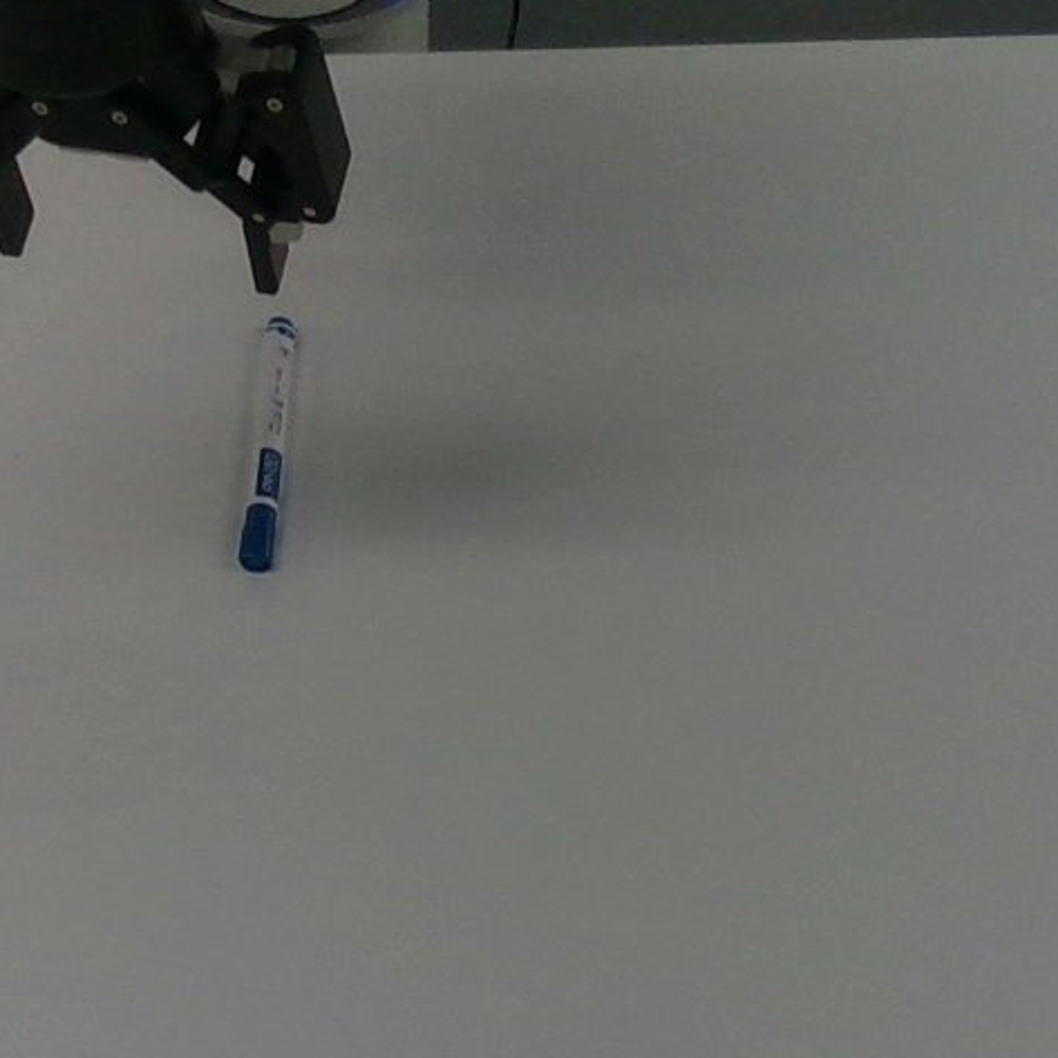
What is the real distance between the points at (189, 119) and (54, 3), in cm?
7.7
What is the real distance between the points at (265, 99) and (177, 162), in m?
0.042
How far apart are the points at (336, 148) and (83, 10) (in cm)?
11.4
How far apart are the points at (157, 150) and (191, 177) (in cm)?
1.4
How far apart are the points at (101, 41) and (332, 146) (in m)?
0.101
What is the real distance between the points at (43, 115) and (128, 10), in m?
0.068
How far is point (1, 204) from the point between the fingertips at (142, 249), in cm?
5.0
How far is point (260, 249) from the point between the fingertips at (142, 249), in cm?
5.5
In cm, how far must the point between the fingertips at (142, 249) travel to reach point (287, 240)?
6.1
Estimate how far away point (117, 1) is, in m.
0.548
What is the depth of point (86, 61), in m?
0.563
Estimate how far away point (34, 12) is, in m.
0.544
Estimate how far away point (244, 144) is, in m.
0.645
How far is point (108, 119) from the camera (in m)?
0.606
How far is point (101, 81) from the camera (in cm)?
57.0
